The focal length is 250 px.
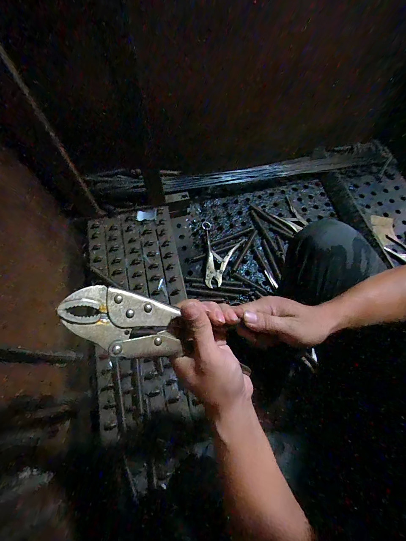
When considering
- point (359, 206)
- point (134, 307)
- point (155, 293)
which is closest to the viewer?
point (134, 307)

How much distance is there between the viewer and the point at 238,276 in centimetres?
86.3

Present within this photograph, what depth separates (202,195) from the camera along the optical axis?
3.223 ft

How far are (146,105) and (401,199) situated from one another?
1.02 m

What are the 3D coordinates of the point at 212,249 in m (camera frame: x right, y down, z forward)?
(0.035, -0.078, 0.908)

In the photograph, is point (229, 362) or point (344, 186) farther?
point (344, 186)

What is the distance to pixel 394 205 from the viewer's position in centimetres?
98.4

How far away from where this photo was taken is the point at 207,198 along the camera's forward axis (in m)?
0.99

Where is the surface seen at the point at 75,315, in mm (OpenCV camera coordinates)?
(-110, 40, 215)

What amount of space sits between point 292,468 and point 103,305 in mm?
314

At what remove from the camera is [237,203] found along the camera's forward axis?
39.19 inches

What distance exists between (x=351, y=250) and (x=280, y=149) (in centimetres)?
47.5

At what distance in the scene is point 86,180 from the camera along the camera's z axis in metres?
0.80

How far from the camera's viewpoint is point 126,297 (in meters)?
0.24

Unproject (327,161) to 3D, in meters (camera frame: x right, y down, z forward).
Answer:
(0.509, -0.448, 1.016)

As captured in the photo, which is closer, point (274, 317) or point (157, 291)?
point (274, 317)

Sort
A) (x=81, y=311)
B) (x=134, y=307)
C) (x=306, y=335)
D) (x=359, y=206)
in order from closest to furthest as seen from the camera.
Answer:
(x=81, y=311), (x=134, y=307), (x=306, y=335), (x=359, y=206)

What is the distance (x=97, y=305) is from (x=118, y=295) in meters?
0.02

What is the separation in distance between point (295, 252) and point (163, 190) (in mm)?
545

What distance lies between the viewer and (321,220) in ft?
3.14

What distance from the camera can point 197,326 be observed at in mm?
246

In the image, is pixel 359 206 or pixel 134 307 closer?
pixel 134 307

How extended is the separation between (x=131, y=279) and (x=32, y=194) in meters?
0.37
